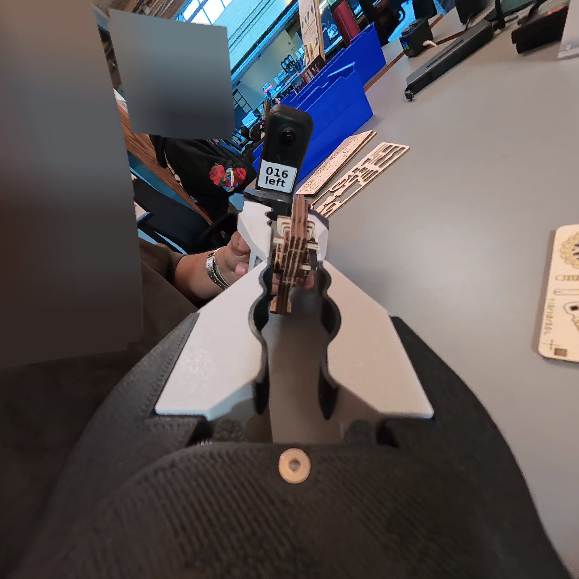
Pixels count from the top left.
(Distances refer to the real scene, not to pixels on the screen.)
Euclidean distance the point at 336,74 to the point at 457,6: 255 mm
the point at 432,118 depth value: 370 mm
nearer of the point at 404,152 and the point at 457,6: The point at 404,152
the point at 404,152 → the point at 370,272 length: 219 mm
